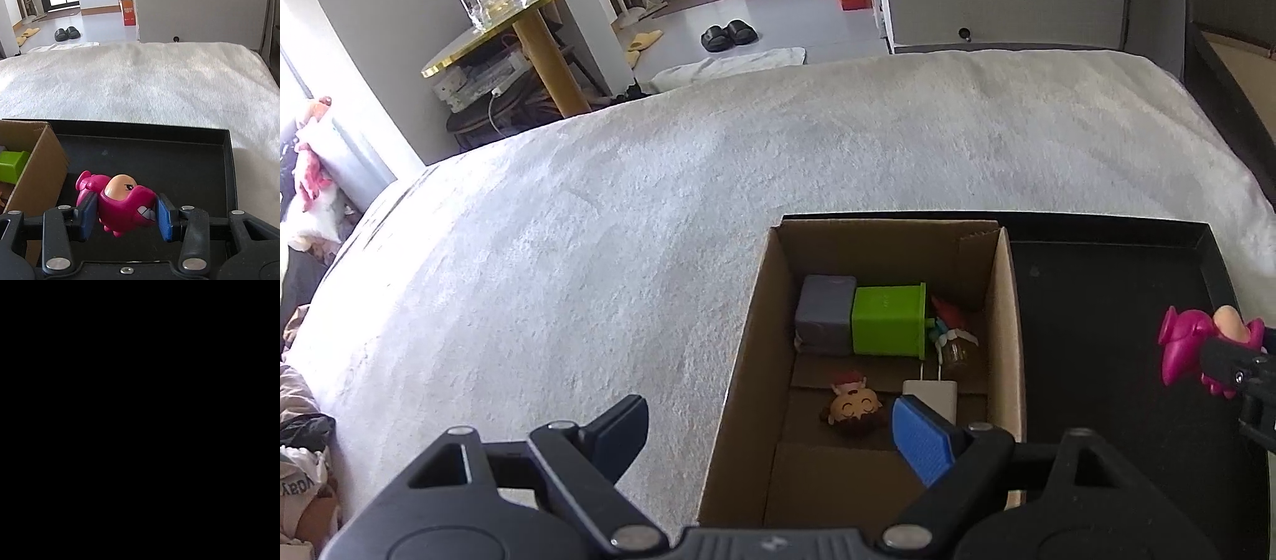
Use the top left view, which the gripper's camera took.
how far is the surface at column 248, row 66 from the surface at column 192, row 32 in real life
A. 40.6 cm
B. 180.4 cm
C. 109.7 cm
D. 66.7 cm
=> C.
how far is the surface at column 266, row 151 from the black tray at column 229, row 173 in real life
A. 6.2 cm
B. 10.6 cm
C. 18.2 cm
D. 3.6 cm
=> B.
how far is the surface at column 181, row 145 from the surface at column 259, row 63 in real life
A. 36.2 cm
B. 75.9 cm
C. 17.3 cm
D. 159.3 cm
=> A.
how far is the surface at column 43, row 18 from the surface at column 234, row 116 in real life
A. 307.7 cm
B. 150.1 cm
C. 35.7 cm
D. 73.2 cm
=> A.
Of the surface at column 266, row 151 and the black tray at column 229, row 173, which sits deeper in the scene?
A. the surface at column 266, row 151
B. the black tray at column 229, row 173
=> A.
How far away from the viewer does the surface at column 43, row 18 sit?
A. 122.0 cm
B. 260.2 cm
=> B.
